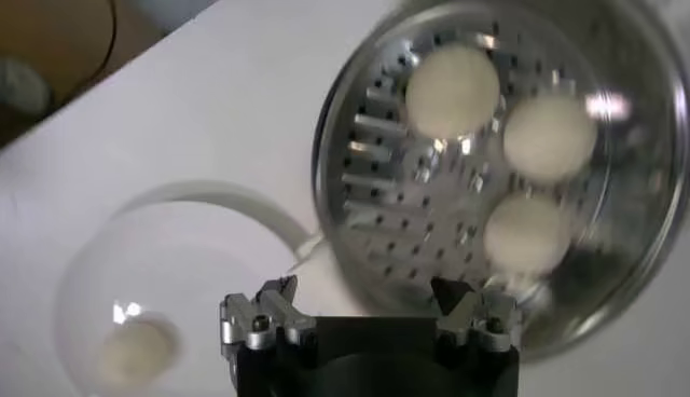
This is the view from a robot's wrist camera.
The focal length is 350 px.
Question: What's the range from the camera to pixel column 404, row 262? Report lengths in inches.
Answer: Around 13.1 inches.

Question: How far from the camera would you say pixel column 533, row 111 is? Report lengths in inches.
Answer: Around 11.8 inches.

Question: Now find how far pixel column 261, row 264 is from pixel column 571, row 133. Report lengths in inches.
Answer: Around 14.3 inches.

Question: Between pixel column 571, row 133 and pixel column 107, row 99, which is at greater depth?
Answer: Pixel column 107, row 99.

